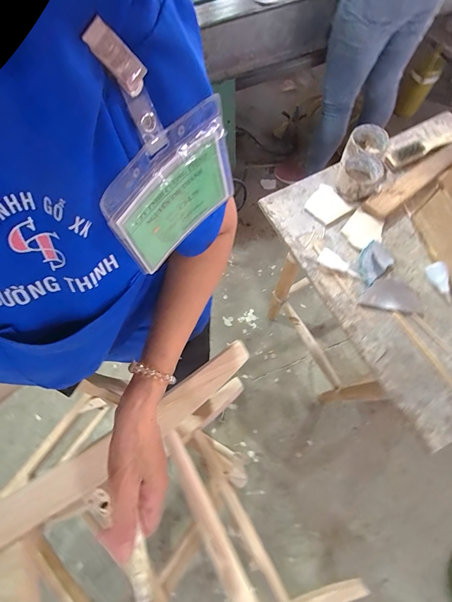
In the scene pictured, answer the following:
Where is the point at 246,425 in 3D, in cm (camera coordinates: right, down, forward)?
(7.5, 45.4, 112.9)

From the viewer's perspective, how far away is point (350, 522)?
1.027m

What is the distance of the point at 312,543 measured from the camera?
1.012 m

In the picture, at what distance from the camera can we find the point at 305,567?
981mm

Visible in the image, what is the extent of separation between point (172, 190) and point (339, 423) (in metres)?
1.140

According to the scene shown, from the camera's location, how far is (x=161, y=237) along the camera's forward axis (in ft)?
0.716

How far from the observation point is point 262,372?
1185 millimetres

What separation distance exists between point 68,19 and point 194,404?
398 millimetres

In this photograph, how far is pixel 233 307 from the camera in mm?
1270

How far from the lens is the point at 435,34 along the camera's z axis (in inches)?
53.88

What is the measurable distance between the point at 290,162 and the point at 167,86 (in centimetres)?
143.7

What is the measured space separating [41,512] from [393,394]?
55.6 cm

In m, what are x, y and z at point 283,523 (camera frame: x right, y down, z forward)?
(0.188, 0.721, 0.999)

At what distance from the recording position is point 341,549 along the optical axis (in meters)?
0.994

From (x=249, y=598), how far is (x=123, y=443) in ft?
0.783

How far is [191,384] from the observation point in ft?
1.422

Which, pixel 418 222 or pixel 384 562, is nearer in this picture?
pixel 418 222

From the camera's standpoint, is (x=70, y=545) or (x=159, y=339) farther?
(x=70, y=545)

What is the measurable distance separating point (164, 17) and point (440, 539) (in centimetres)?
144.3

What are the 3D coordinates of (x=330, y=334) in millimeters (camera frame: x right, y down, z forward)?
(414, 133, 1228)

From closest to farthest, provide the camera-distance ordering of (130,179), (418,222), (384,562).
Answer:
(130,179), (418,222), (384,562)

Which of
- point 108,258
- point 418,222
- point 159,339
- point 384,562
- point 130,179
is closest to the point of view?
point 130,179
